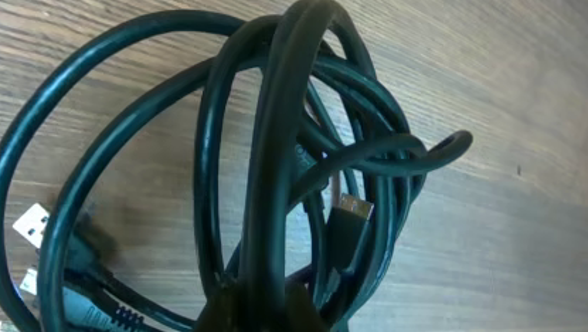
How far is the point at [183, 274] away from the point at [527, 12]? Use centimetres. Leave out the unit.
30.0
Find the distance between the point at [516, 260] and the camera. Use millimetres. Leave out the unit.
394
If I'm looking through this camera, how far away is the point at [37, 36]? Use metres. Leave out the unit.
0.163
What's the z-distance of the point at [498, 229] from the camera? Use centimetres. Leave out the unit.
37.0
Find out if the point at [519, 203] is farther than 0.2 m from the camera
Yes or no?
yes
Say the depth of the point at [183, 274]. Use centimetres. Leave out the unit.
21.9
